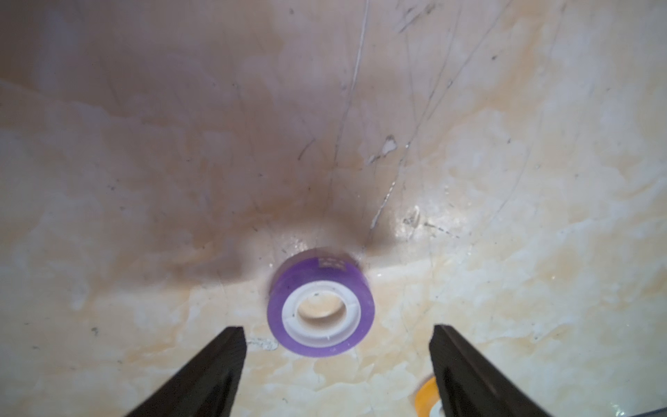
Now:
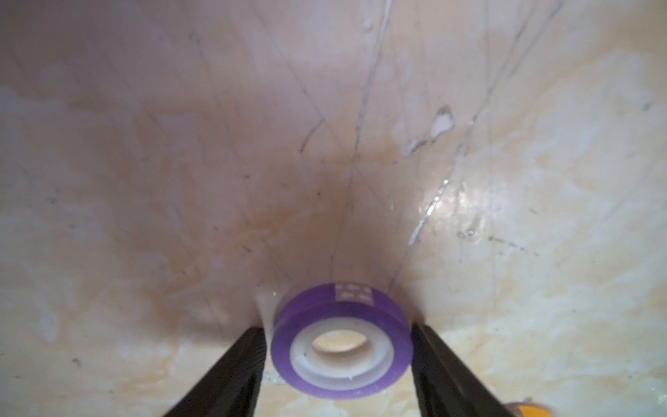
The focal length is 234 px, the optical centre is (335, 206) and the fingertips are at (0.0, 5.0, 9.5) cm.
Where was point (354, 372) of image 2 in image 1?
[331, 332]
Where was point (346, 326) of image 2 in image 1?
[326, 288]
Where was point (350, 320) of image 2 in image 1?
[329, 283]
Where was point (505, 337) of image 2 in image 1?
[443, 303]
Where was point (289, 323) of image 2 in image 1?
[283, 286]
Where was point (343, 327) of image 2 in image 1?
[323, 290]
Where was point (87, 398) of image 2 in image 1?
[95, 369]
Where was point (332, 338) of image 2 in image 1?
[314, 304]
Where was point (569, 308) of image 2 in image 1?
[485, 279]
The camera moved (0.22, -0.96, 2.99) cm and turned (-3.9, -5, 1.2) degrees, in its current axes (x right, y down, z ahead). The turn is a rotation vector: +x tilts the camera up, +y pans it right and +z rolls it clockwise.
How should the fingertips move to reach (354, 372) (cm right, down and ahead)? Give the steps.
Same point in image 1: (331, 332)
Lens distortion: small
Corrected for the turn = (331, 332) rotated by (3.9, 5, -1.2) degrees = (354, 312)
Shift in y = 312 - 372 = -60 px
Pixels from centre = 312 - 206 = 106 px
Depth = (focal length * move down - pixels from centre * move ahead) / shift = (234 * (-0.96) - 106 * 2.99) / (-60) = (-224.64 - 316.94) / (-60) = -541.58 / (-60) = 9.0 cm
Right of the camera: about 0.8 cm
Down from the camera: about 6.0 cm
Offset = (right, down, depth) - fingertips = (0.8, 6.0, 9.0) - (0.0, 5.0, 9.5) = (0.8, 1.0, -0.5) cm
Between the fingers? yes
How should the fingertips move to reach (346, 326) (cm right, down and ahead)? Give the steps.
Same point in image 1: (326, 288)
Lens distortion: small
Corrected for the turn = (326, 288) rotated by (3.9, 5, -1.2) degrees = (348, 271)
Shift in y = 271 - 326 = -55 px
Pixels from centre = 271 - 206 = 65 px
Depth = (focal length * move down - pixels from centre * move ahead) / shift = (234 * (-0.96) - 65 * 2.99) / (-55) = (-224.64 - 194.35) / (-55) = -418.99 / (-55) = 7.6 cm
Right of the camera: about 0.4 cm
Down from the camera: about 3.7 cm
Offset = (right, down, depth) - fingertips = (0.4, 3.7, 7.6) - (0.0, 5.0, 9.5) = (0.4, -1.3, -1.9) cm
Between the fingers? no
